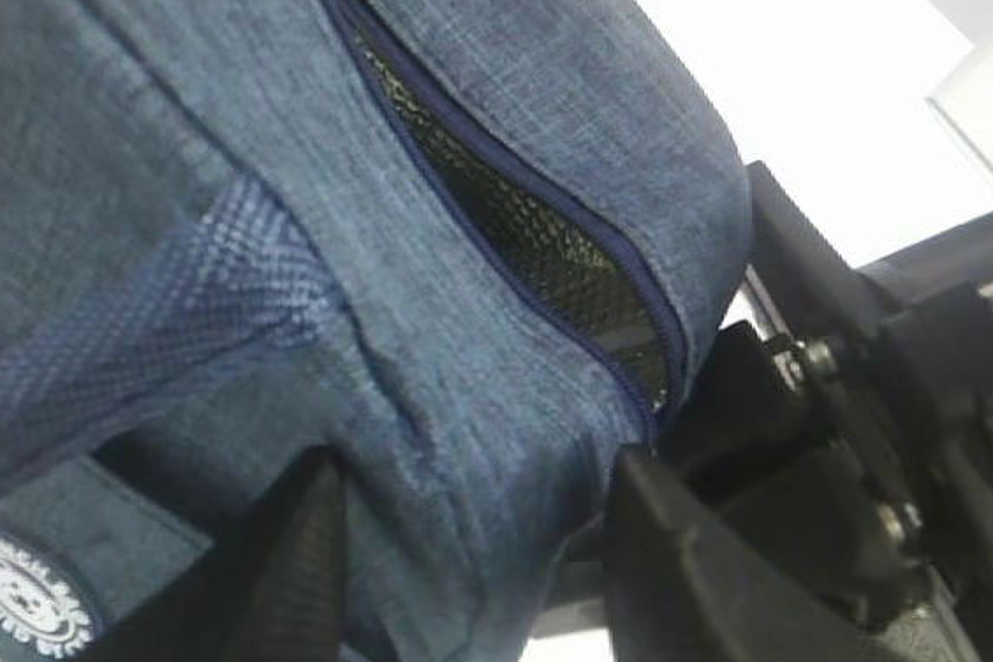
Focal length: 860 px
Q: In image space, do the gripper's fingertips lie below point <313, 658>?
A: no
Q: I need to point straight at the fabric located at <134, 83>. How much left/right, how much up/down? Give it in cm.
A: left by 4.0 cm / up by 6.2 cm
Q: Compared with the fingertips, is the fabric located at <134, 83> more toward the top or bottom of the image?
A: top
